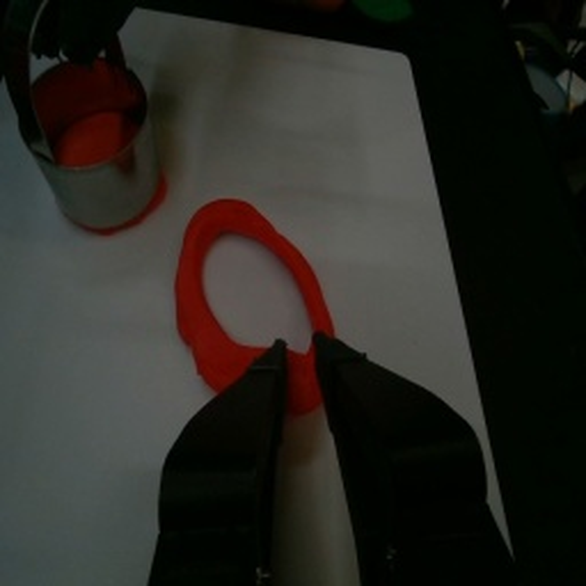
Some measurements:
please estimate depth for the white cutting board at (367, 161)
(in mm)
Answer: About 234 mm
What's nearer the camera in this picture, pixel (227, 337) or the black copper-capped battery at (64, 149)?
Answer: I can't spot any black copper-capped battery.
